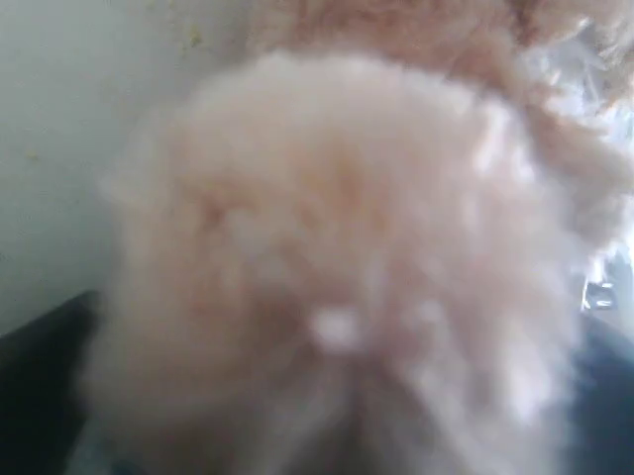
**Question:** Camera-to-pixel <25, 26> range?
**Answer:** approx. 131 millimetres

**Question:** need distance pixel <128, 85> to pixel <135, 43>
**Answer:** approx. 14 millimetres

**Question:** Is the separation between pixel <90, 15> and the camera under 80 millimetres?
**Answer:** no

